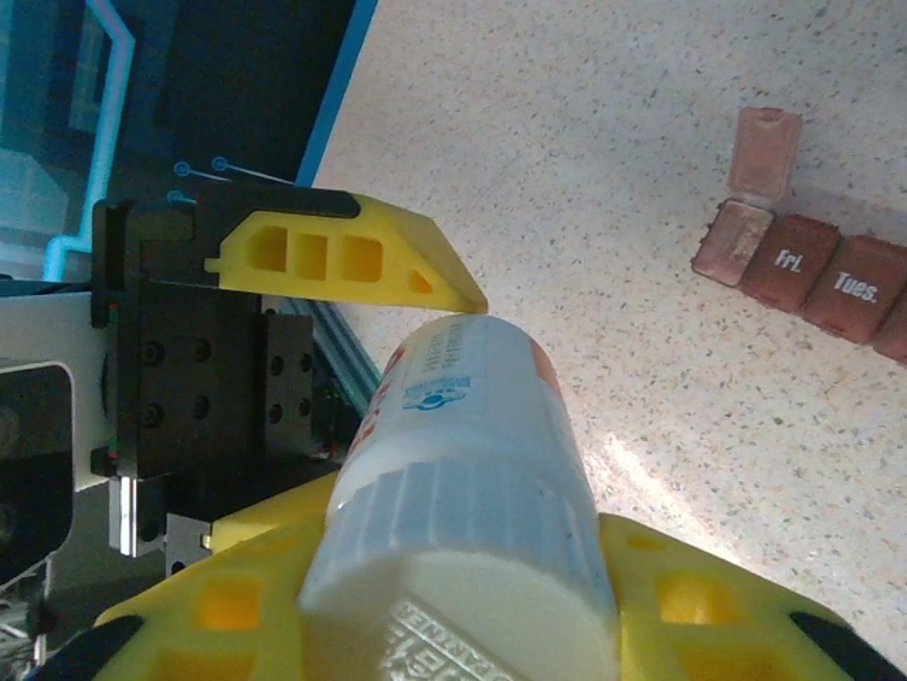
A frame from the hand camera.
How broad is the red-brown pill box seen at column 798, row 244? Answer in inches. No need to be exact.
1
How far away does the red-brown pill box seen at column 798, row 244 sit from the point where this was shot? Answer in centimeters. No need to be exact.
24
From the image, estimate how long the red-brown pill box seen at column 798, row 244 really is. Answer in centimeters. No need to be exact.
4
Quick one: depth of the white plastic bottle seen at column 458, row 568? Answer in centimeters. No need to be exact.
6
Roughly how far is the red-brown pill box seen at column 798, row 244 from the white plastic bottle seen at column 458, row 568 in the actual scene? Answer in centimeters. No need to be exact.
24
